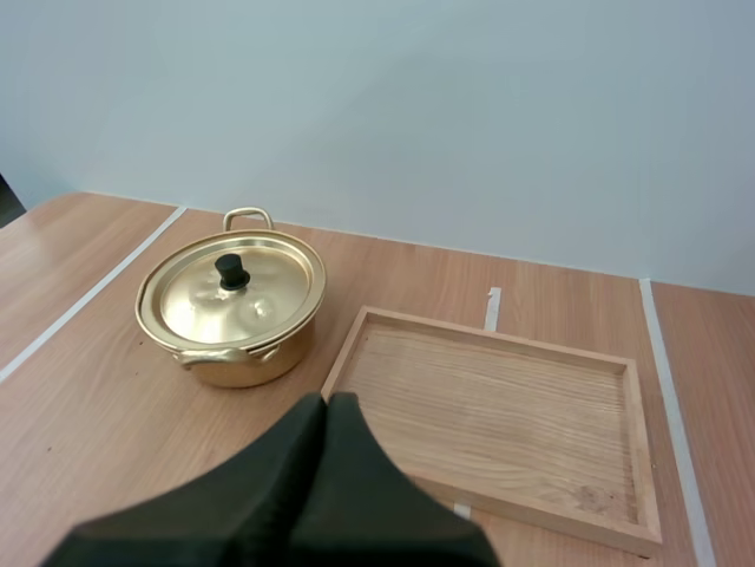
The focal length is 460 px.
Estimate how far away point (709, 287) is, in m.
0.51
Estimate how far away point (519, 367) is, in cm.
42.8
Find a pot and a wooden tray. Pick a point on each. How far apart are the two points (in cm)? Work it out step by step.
Pot: pixel (231, 301), depth ≈ 40.4 cm
Wooden tray: pixel (514, 428), depth ≈ 38.2 cm
Offset across the image ≈ 26.4 cm
Depth offset = 40.4 − 38.2 = 2.2 cm
Straight-line distance = √(offset across the image² + depth offset²) = √(26.4² + 2.2²) = 26.5 cm
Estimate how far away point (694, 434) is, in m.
0.38
